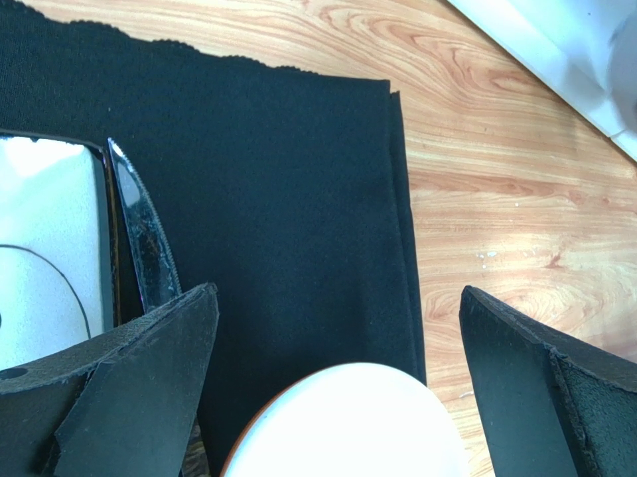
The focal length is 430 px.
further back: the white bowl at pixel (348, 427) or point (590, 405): the white bowl at pixel (348, 427)
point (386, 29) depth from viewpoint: 30.5 centimeters
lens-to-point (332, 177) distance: 24.7 centimeters
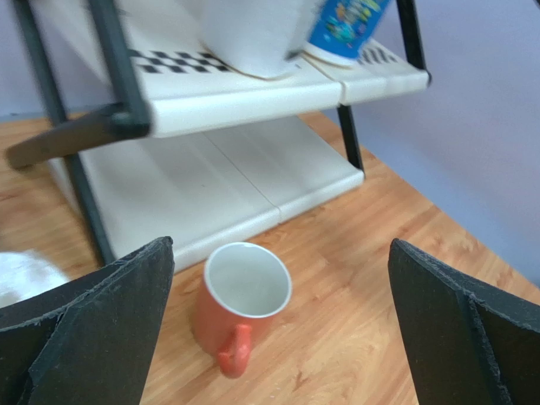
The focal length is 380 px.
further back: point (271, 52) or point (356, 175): point (356, 175)
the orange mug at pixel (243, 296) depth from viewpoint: 39.8 centimeters
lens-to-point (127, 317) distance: 10.5 centimeters
